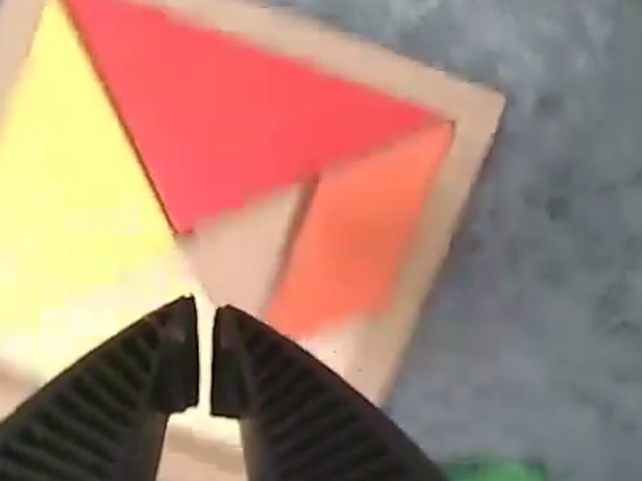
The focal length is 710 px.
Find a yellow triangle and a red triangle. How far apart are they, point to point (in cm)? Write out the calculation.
Yellow triangle: pixel (65, 216), depth: about 17.6 cm
Red triangle: pixel (231, 122), depth: about 17.3 cm
Gap across the image: about 4.7 cm
Depth gap = 17.6 - 17.3 = 0.3 cm
Straight-line distance = sqrt(gap across the image^2 + depth gap^2) = sqrt(4.7^2 + 0.3^2) = 4.7 cm
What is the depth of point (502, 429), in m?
0.19
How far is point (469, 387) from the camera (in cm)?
18.7
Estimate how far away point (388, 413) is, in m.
0.19
